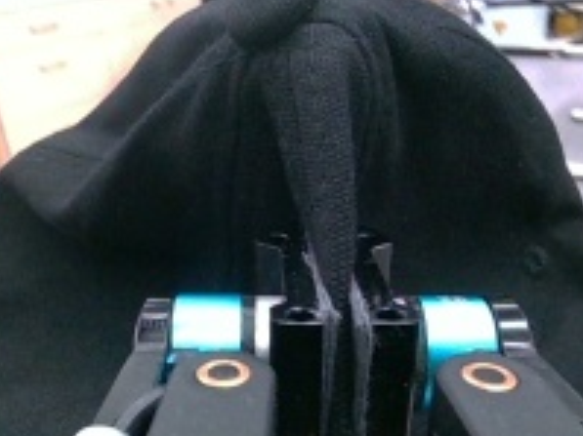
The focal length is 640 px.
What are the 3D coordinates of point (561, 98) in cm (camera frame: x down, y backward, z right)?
(-68.7, -377.3, 154.1)

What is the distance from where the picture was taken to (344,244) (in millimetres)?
101

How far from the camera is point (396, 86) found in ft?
0.473

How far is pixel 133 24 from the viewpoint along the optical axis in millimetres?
2914

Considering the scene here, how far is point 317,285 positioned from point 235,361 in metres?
0.026

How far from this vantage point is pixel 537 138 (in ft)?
0.528

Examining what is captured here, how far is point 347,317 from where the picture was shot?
95 millimetres

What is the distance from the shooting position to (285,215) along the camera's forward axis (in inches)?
4.97

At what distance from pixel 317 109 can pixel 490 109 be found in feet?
0.205

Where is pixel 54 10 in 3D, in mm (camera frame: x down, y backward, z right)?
(-849, -2578, -973)

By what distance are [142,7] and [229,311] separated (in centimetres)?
309.2

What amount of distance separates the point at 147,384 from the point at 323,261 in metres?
0.035

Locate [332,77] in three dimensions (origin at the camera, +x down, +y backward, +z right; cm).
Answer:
(-2.4, -10.9, 0.7)

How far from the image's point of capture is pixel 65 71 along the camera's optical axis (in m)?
2.663

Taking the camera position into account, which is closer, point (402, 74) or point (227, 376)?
point (227, 376)

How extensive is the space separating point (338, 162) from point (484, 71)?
6.5 centimetres

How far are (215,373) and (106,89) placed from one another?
2.957 meters

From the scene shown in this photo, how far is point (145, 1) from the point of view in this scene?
116.07 inches

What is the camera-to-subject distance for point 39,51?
2.550 m
